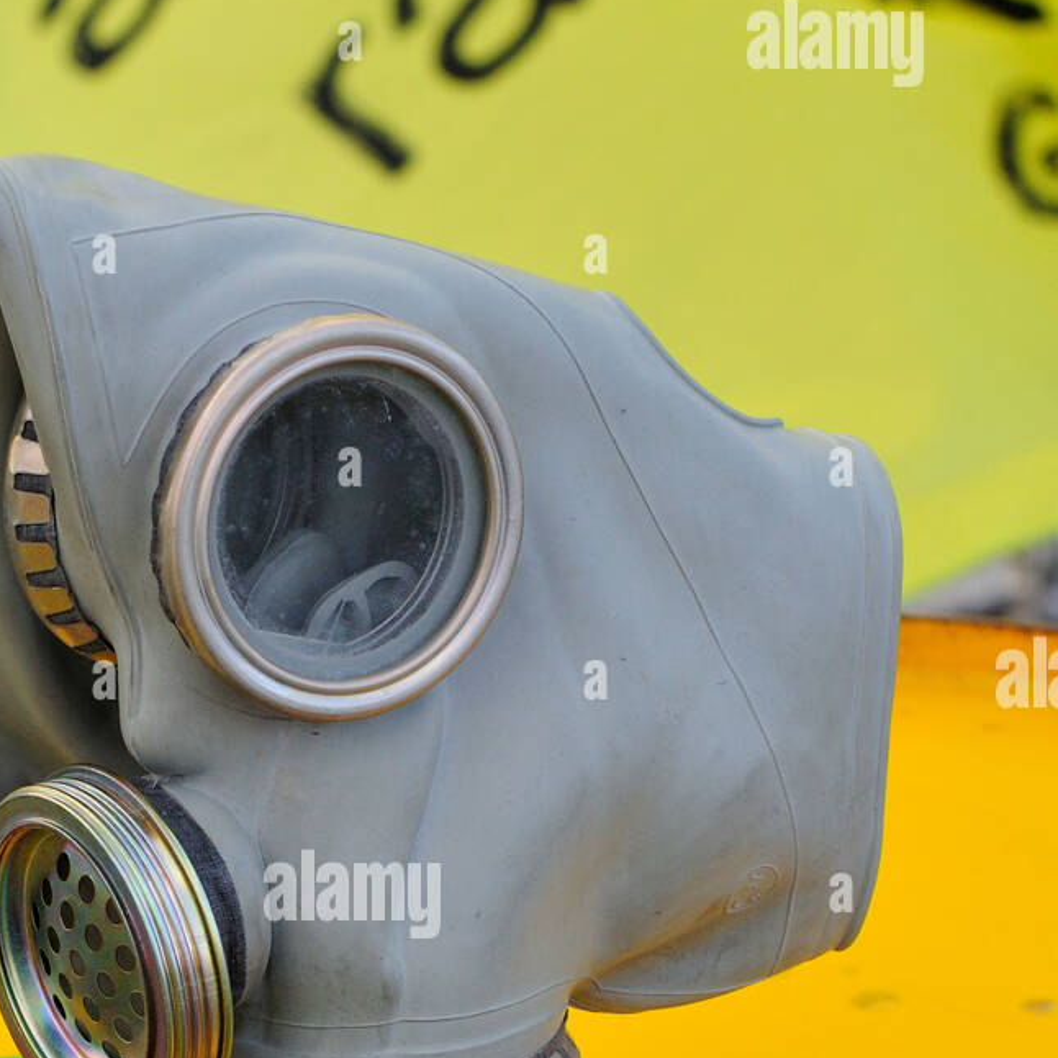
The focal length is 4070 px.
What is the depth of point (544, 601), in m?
0.739
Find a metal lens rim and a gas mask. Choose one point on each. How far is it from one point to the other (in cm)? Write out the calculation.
Metal lens rim: pixel (210, 470), depth ≈ 69.0 cm
Gas mask: pixel (330, 842), depth ≈ 71.8 cm
Offset across the image ≈ 6.5 cm
Depth offset = 71.8 - 69.0 = 2.8 cm
Total distance = √(offset across the image² + depth offset²) = √(6.5² + 2.8²) = 7.1 cm
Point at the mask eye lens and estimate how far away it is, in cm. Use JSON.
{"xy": [339, 516], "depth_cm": 71.6}
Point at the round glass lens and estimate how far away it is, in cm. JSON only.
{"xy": [348, 523], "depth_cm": 71.6}
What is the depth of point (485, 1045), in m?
0.736
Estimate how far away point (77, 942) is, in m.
0.728
